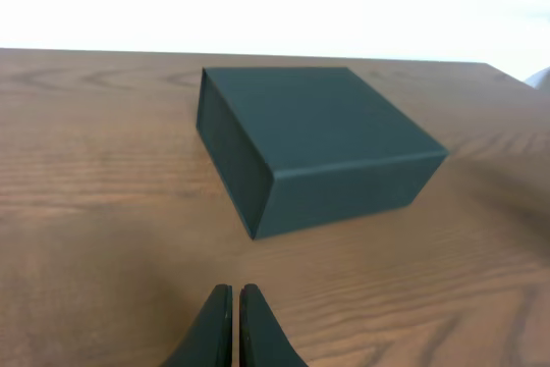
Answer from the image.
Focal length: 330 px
1. Before I do anything, I need to know how wide the box seen at (324, 157) is.
21.5 centimeters.
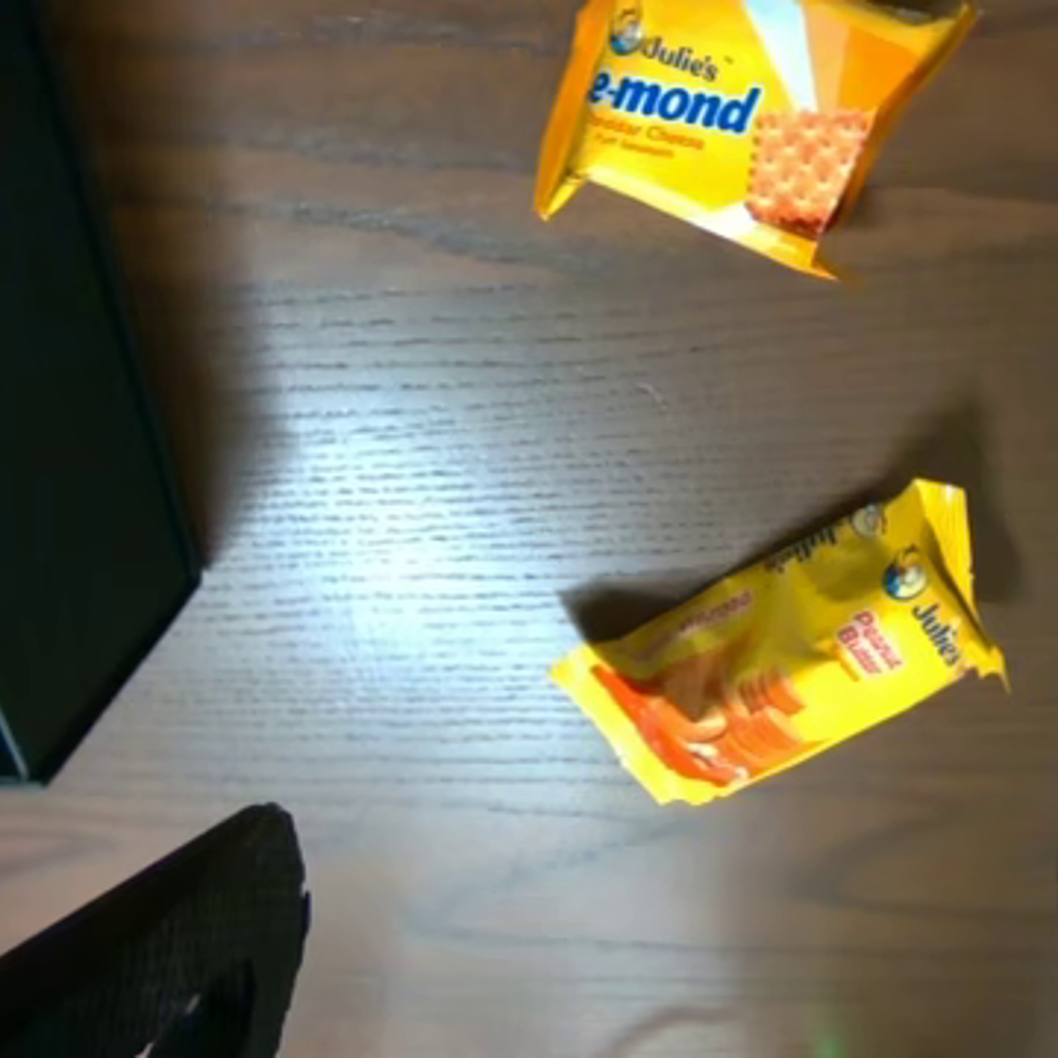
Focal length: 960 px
2. Before I do anything, I need to know how wide the yellow snack packet seen at (830, 633) is.
5.1 centimeters.
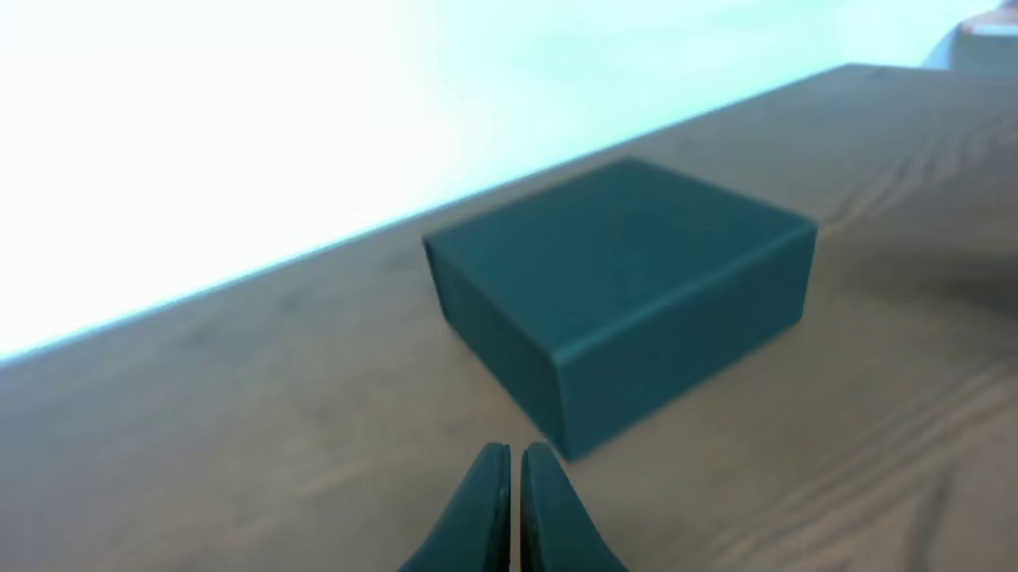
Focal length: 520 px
3. Before I do anything, I need to know how wide the textured box seen at (616, 283) is.
21.4 centimeters.
